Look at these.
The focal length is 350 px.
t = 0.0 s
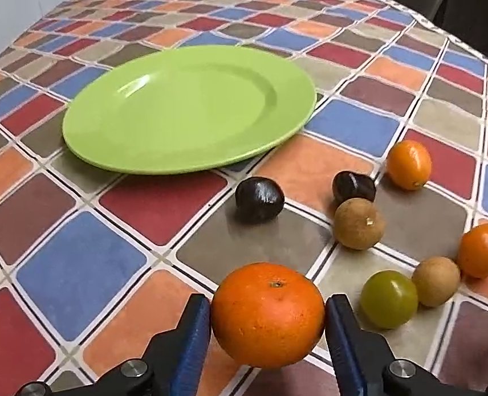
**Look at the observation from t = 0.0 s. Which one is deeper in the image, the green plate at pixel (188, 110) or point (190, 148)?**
The green plate at pixel (188, 110).

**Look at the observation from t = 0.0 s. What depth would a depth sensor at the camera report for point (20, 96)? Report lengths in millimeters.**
368 millimeters.

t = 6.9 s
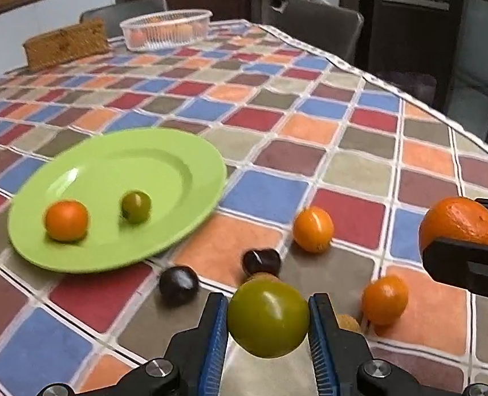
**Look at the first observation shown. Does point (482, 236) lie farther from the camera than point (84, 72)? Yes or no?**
No.

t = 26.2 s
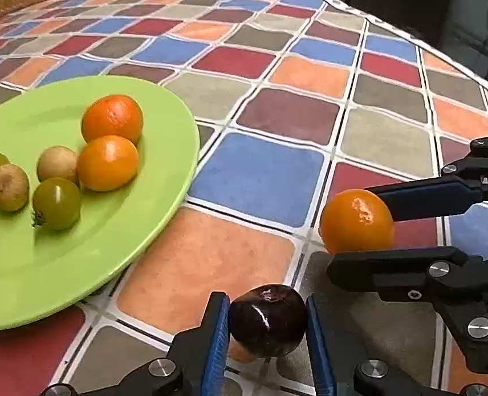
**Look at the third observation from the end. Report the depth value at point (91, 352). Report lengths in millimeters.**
150 millimeters.

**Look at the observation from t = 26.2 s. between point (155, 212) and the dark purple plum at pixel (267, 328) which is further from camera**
Point (155, 212).

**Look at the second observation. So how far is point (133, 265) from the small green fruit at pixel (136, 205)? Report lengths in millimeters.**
50 millimeters.

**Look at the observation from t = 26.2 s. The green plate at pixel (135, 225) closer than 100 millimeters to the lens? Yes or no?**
No.

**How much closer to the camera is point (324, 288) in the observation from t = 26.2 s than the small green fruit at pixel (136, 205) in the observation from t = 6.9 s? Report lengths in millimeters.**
126 millimeters.

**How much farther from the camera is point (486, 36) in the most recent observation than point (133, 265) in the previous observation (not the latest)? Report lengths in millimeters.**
718 millimeters.

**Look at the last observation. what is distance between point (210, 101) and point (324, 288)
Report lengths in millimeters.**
176 millimeters.

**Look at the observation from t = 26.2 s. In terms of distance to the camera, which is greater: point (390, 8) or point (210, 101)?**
Point (390, 8).

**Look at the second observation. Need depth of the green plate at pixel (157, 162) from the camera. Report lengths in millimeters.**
366 millimeters.

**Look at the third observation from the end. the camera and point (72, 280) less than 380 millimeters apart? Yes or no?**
Yes.

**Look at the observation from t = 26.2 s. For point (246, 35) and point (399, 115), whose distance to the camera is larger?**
Point (246, 35).

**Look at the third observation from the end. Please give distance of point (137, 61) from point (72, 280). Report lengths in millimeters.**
260 millimeters.

